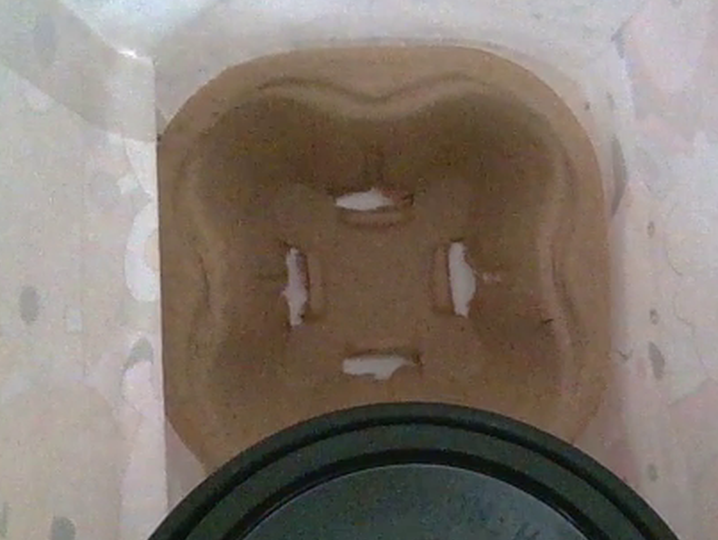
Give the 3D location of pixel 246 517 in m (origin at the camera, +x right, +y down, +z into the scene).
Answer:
(-0.014, 0.031, 0.088)

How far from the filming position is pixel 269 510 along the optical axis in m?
0.090

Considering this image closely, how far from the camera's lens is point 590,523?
0.084 metres

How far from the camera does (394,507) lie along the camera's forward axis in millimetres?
88

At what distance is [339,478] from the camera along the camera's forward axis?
0.299 ft

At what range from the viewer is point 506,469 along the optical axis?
3.49 inches

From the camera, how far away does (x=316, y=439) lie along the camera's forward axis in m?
0.094

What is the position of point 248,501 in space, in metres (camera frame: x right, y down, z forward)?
(-0.014, 0.030, 0.089)

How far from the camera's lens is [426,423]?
0.308 feet

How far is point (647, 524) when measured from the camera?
0.087 metres

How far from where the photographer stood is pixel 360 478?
9.1 centimetres
